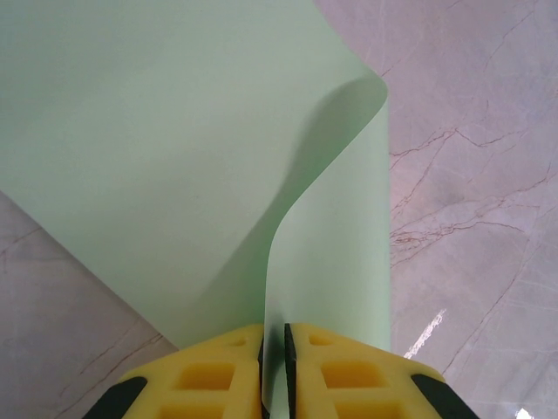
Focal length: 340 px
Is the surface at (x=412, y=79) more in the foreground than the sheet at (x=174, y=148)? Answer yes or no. No.
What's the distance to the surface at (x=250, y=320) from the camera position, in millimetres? 92
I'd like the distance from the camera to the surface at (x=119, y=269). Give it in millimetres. 79
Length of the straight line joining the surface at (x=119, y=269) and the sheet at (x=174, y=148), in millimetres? 31
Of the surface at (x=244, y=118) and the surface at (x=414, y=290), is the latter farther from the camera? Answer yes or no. Yes.
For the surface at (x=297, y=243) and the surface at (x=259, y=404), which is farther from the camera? surface at (x=297, y=243)
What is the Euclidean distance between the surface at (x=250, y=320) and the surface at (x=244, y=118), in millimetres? 55
